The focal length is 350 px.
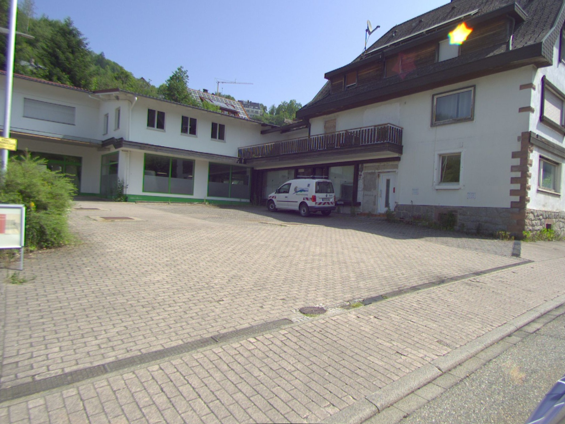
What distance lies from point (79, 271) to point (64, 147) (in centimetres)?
2384

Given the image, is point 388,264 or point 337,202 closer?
point 388,264

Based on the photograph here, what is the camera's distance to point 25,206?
5539 millimetres

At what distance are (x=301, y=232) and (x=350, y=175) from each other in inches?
384

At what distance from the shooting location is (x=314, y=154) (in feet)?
66.0

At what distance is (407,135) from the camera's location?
671 inches

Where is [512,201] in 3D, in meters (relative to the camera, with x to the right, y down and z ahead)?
(8.87, -0.38, 13.36)

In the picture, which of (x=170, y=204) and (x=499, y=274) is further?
(x=170, y=204)

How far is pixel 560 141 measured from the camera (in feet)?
49.2

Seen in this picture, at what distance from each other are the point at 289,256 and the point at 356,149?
11.6m

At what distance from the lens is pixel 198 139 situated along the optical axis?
24.3 meters

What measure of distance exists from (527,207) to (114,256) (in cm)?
1385

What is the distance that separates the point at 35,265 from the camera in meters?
5.59

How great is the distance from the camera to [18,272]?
5.29 metres

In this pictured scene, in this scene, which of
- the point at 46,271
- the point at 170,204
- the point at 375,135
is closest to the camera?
the point at 46,271

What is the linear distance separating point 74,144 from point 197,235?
2017cm

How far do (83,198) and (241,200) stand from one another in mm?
10290

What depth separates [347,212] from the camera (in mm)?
19822

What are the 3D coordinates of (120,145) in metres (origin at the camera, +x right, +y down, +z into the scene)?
(-9.41, -3.73, 20.47)

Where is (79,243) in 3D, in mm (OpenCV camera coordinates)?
(-4172, 623, 7275)

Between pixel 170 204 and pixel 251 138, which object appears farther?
pixel 251 138

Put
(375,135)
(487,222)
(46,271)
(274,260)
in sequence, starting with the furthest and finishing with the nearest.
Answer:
(375,135), (487,222), (274,260), (46,271)

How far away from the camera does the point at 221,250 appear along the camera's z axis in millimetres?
7631
